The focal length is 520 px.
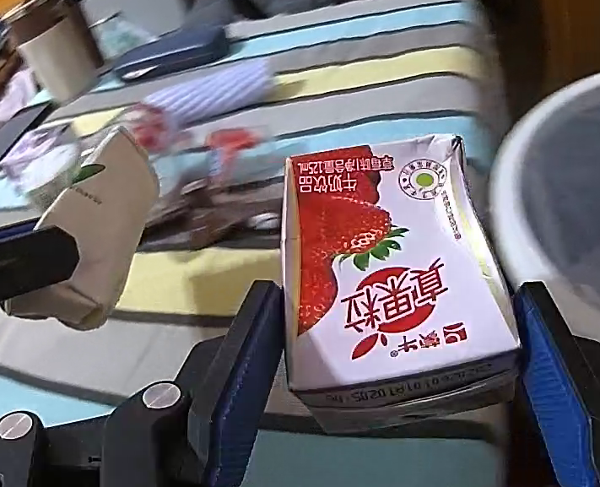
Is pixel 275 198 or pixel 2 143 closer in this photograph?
pixel 275 198

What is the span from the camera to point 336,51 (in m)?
0.43

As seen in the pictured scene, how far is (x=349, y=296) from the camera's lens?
0.379 feet

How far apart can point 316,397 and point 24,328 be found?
258 millimetres

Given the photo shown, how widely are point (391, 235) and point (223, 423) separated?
64mm

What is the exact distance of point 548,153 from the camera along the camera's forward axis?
0.27 meters

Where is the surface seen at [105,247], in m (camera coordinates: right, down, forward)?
(-0.074, 0.003, 0.186)

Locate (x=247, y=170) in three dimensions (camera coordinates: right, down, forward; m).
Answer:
(-0.034, -0.045, 0.326)

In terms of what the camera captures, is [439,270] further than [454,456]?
No

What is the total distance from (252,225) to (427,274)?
6.98 inches

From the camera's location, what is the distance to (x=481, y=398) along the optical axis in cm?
11.1

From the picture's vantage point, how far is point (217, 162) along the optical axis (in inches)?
12.73

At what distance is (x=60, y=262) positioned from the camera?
0.527ft

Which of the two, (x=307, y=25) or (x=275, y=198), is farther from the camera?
(x=307, y=25)

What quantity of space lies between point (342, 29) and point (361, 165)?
371mm

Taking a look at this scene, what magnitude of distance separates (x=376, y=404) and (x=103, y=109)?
0.49m

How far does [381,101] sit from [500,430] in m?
0.24

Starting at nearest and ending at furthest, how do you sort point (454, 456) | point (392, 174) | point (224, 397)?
1. point (224, 397)
2. point (392, 174)
3. point (454, 456)

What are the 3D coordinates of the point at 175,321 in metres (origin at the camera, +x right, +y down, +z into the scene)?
(-0.064, 0.040, 0.257)

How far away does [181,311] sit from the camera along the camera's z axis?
0.26 m

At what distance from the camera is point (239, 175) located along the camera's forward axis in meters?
0.32

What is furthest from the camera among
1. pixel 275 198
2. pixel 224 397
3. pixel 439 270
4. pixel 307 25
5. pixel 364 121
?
pixel 307 25

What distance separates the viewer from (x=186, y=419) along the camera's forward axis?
0.267ft
